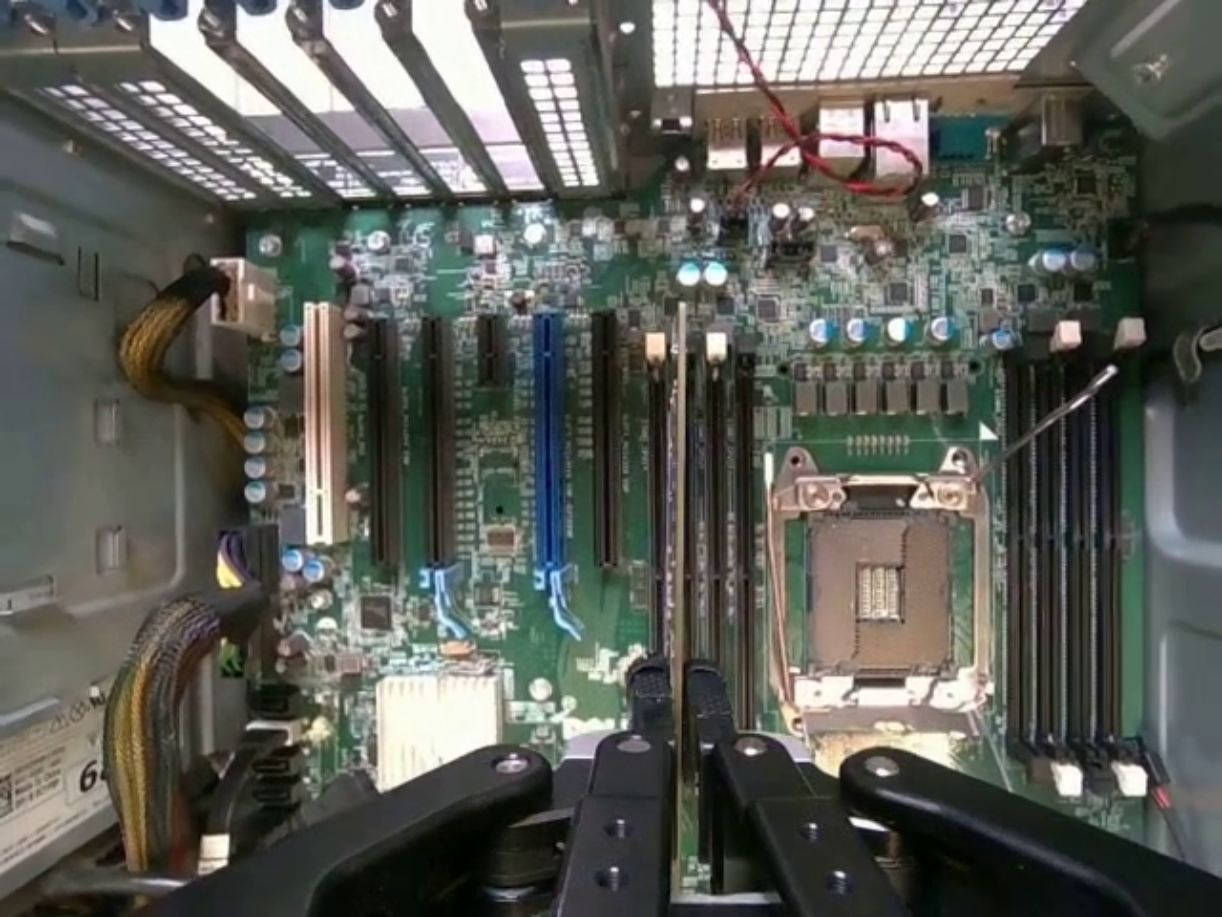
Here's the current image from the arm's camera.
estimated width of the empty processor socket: 1.9 inches.
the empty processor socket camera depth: 10.4 inches.
